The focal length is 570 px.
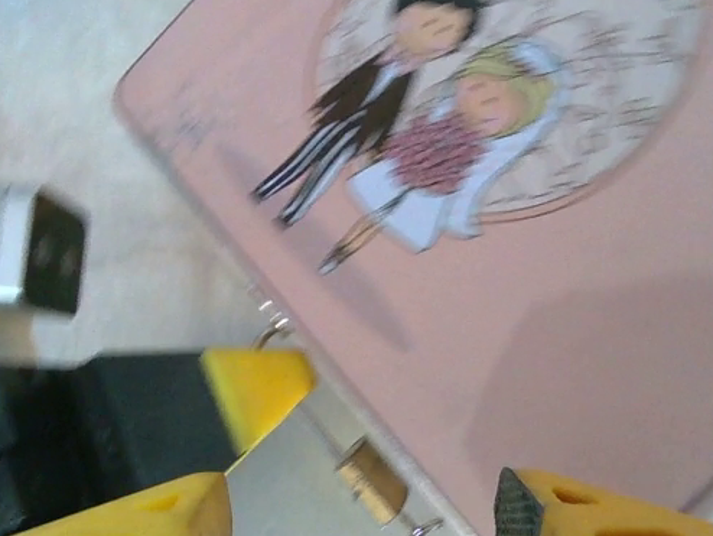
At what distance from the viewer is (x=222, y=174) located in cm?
19.8

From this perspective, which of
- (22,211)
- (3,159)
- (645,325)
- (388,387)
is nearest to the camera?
(645,325)

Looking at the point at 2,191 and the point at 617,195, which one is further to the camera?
the point at 2,191

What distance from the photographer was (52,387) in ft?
0.571

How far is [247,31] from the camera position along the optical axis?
212mm

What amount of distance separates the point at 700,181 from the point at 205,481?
0.131m

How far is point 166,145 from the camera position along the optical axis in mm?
211

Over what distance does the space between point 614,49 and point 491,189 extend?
0.051 m

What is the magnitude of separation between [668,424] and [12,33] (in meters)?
0.502

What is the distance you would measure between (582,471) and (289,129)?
5.34 inches

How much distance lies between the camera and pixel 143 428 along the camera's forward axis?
16.8cm

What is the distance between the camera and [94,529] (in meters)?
0.071

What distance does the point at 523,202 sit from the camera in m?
0.155

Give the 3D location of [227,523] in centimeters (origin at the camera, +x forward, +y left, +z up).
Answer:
(9.2, 2.1, -4.2)

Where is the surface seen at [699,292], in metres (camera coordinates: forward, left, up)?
(0.132, -0.080, -0.006)

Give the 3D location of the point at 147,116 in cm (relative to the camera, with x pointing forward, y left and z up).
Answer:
(21.9, 8.0, 5.8)

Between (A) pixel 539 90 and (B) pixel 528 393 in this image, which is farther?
(A) pixel 539 90

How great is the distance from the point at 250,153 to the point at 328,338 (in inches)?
2.86

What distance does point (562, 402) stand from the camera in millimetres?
137

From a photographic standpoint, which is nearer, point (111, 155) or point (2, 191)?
point (2, 191)

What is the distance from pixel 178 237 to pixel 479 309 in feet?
0.683

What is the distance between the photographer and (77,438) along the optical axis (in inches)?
6.87

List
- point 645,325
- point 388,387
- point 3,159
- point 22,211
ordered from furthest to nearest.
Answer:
point 3,159 > point 22,211 > point 388,387 > point 645,325
